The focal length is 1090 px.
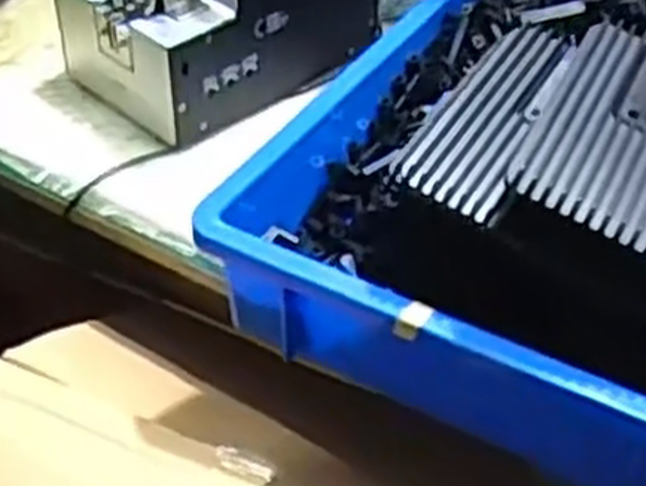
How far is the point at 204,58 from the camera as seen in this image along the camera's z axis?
26.21 inches

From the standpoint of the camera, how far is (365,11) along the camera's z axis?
73.7cm

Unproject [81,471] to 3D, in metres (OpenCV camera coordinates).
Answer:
(-0.122, 0.115, 0.550)

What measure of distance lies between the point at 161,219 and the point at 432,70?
7.37 inches

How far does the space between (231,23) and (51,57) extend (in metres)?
0.16

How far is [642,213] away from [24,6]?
0.55 meters

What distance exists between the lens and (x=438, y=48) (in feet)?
2.20

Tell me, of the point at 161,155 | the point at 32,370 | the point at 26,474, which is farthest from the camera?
the point at 161,155

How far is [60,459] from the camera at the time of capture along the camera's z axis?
0.56 metres

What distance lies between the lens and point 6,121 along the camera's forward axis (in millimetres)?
712

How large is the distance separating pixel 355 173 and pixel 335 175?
0.01m

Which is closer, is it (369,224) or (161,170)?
(369,224)

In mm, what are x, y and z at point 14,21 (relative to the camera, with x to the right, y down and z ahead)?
(-230, -165, 807)

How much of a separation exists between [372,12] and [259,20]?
0.333 feet

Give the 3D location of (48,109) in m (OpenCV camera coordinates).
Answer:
(-0.182, -0.089, 0.720)

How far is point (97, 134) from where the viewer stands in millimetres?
707

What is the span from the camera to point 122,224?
0.66m

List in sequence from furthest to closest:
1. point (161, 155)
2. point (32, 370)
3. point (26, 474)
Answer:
point (161, 155) → point (32, 370) → point (26, 474)

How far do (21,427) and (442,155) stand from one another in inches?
10.58

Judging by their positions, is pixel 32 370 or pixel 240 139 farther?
pixel 240 139

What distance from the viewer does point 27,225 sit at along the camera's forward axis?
28.61 inches

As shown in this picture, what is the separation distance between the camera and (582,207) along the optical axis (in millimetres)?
435

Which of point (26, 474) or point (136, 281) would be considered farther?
point (136, 281)
